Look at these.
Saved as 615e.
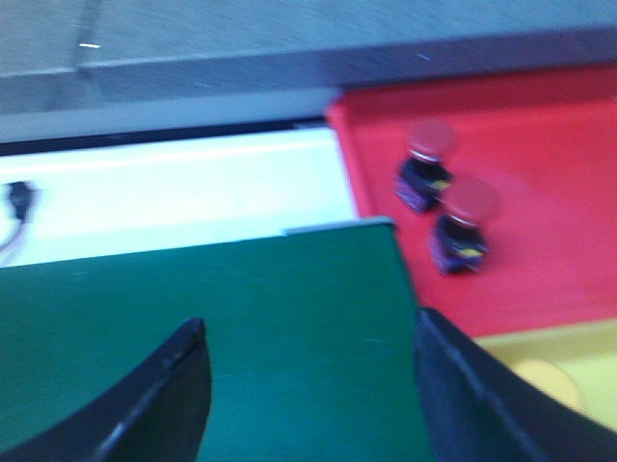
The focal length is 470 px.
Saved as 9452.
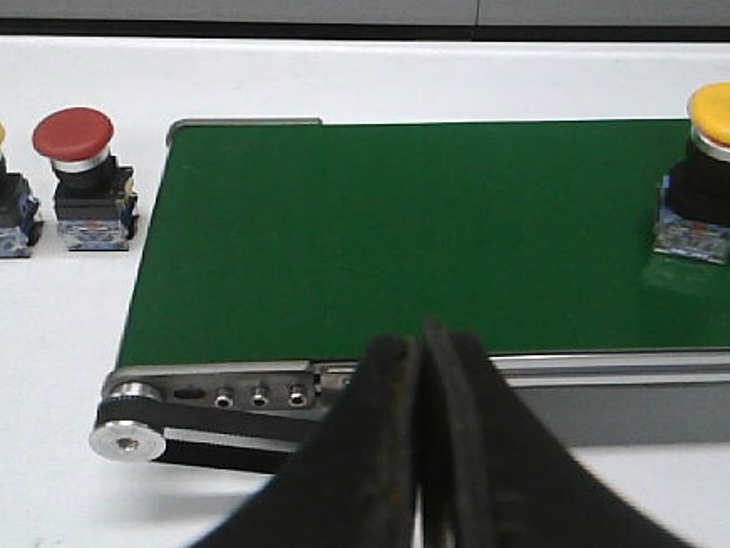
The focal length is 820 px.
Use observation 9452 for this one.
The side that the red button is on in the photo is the left.
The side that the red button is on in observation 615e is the right.
